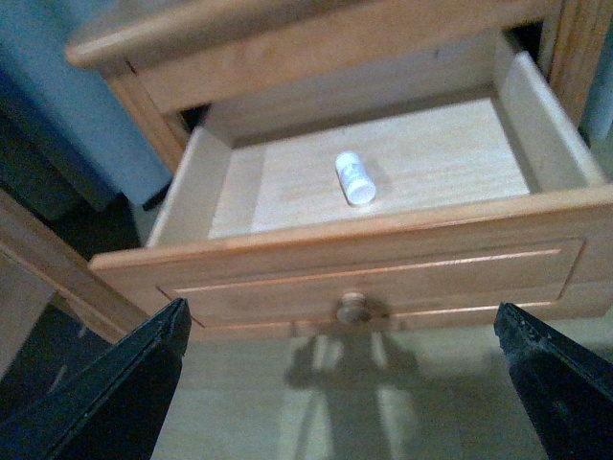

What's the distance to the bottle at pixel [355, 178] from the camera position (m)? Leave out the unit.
0.380
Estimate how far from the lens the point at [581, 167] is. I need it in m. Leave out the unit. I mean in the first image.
0.252
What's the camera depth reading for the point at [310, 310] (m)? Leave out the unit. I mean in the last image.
0.316
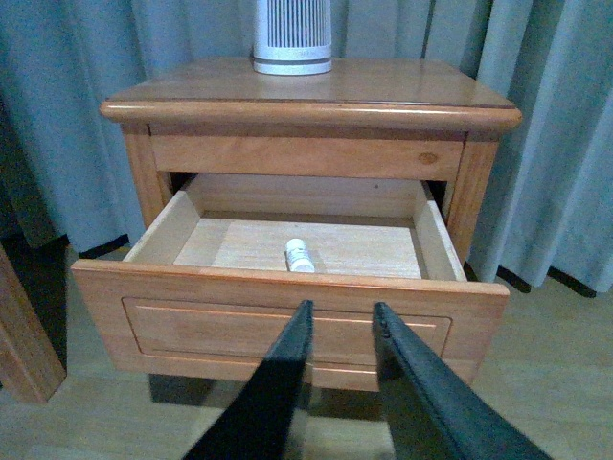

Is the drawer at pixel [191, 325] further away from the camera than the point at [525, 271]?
no
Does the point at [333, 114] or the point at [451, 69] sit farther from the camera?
point at [451, 69]
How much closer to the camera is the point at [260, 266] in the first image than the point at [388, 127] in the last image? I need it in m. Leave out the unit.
0.151
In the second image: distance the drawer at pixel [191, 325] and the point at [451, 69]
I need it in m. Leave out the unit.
0.559
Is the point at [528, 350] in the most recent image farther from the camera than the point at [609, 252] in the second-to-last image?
yes
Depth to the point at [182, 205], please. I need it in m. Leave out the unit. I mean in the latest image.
0.514
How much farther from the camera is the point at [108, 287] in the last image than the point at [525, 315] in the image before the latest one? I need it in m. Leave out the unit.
0.252
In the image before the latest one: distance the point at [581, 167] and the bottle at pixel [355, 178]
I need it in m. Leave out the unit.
0.186
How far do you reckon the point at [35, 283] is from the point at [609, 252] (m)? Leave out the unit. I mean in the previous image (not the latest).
0.659
